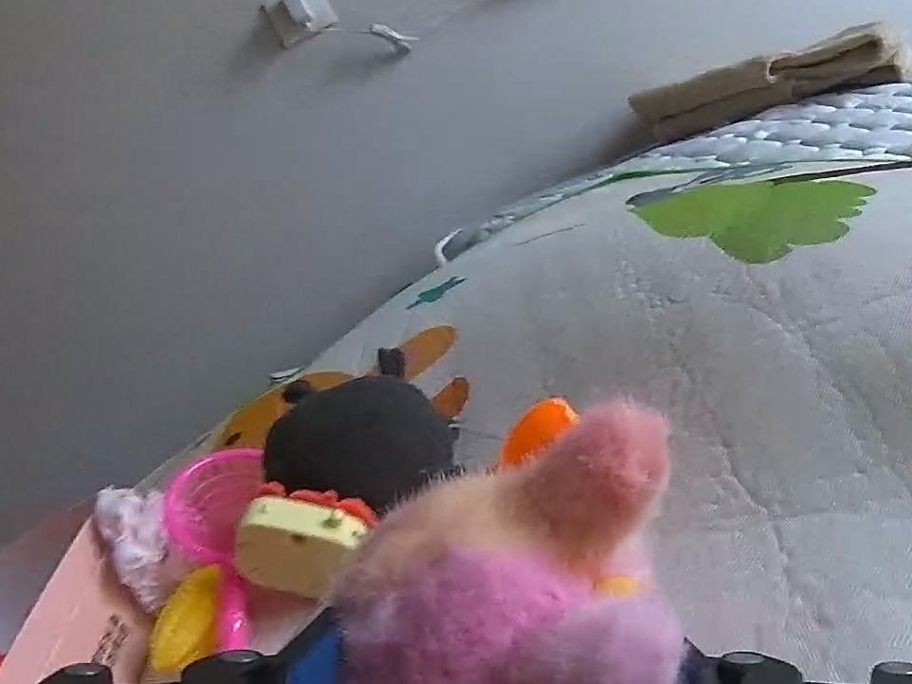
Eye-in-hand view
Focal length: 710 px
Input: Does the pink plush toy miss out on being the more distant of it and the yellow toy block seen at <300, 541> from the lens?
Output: yes
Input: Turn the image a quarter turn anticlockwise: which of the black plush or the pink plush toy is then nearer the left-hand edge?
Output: the black plush
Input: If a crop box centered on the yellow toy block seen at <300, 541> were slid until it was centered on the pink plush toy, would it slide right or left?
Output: right
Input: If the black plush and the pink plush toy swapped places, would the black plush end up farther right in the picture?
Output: yes
